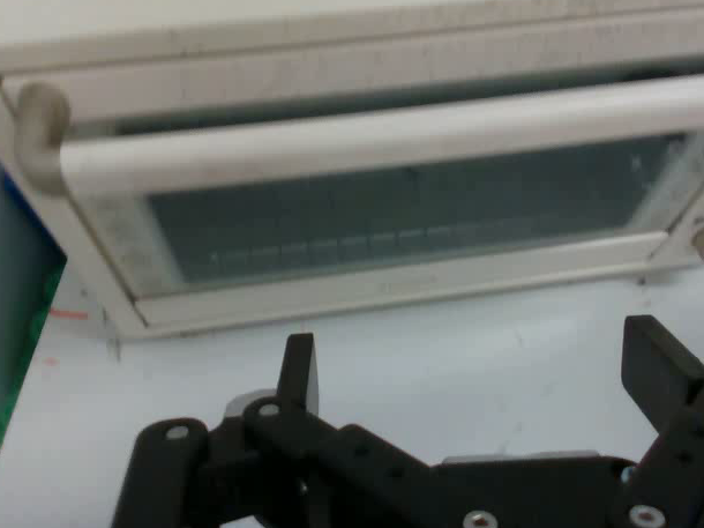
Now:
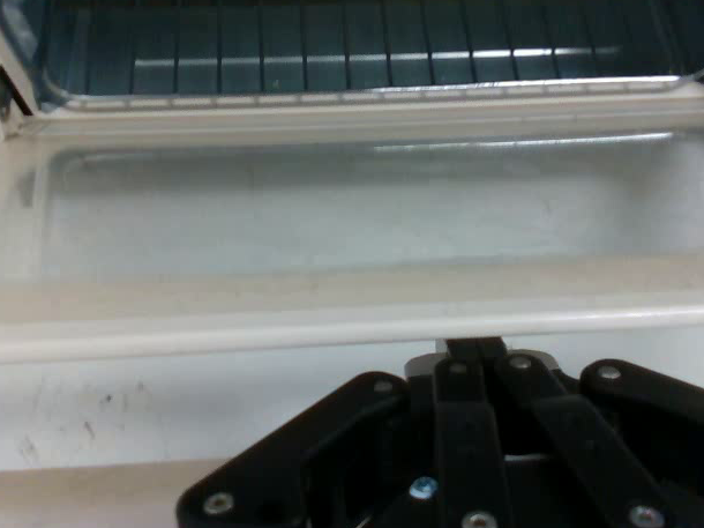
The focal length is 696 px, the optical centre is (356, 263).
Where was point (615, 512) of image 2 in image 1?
on the gripper
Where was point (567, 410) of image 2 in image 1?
on the gripper
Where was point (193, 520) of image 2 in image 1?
on the gripper
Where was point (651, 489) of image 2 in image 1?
on the gripper
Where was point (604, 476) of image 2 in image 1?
on the gripper
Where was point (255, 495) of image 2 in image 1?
on the gripper
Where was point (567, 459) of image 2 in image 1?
on the gripper
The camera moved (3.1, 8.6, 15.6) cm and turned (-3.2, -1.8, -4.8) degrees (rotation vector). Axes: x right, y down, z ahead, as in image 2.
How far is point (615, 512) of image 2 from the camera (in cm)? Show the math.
In image 1: it moves with the camera, so can't triangulate
Estimated depth ~ 9.3 cm
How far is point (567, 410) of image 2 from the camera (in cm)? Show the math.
In image 1: it moves with the camera, so can't triangulate
Estimated depth ~ 11.9 cm
